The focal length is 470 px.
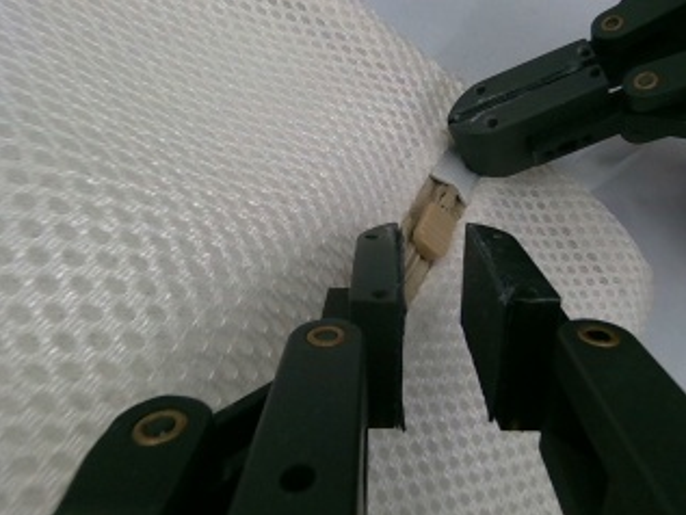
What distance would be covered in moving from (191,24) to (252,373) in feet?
0.303

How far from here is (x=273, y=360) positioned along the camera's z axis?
10.0 centimetres

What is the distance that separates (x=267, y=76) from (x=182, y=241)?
53mm

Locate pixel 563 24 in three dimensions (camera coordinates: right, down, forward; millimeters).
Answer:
(89, -94, 181)

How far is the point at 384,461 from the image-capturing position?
0.109 meters

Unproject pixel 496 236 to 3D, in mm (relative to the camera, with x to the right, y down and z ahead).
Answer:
(31, -4, 91)

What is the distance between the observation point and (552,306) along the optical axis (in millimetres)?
71

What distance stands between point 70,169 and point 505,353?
0.095 m

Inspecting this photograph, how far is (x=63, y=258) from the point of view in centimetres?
9.8

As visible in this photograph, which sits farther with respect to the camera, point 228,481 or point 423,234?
point 423,234

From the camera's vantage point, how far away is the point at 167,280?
10.4cm

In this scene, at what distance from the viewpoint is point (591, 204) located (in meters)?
0.152

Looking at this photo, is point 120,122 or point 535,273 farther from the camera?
point 120,122

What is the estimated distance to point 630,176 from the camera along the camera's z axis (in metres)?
0.169

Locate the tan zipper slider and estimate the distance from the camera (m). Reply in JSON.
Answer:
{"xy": [436, 226], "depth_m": 0.124}

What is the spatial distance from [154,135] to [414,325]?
0.249 feet

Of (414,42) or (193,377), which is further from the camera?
(414,42)

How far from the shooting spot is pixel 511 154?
128 millimetres
